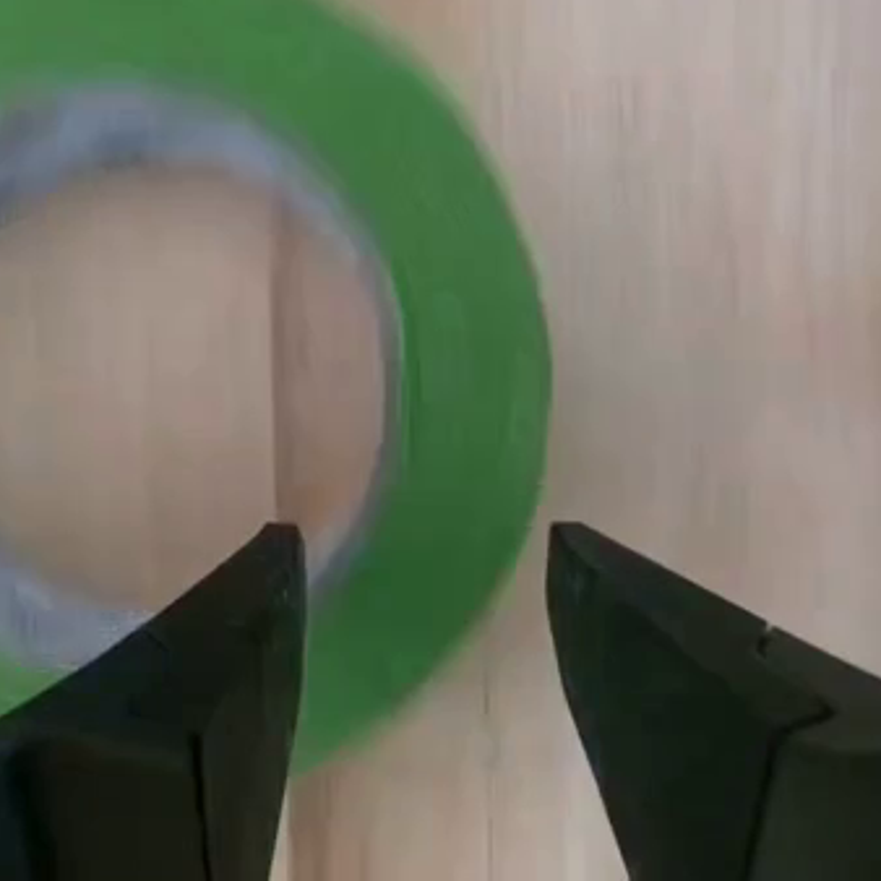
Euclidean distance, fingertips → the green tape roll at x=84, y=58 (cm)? approx. 8.4 cm
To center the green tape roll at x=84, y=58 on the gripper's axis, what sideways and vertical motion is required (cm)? left: 4.7 cm, up: 6.3 cm
